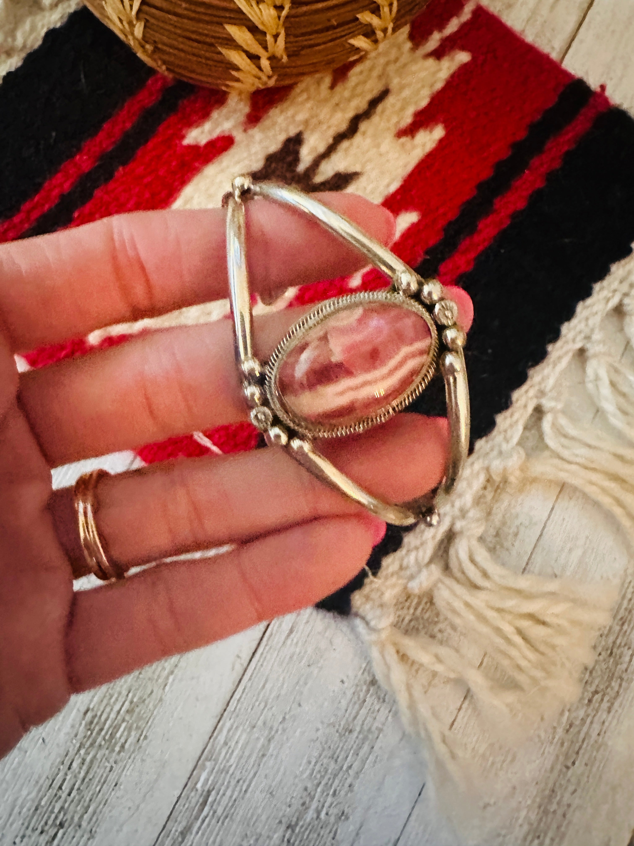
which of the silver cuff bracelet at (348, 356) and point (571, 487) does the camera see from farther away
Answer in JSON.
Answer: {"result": "point (571, 487)"}
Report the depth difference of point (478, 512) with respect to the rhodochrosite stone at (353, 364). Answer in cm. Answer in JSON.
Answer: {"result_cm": 4.1}
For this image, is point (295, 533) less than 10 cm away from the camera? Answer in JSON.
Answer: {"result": false}
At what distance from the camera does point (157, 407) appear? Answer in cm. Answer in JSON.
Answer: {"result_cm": 19.5}
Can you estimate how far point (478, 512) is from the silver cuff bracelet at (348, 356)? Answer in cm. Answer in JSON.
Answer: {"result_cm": 5.6}
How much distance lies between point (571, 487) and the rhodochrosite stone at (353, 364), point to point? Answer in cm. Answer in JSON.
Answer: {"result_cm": 6.7}
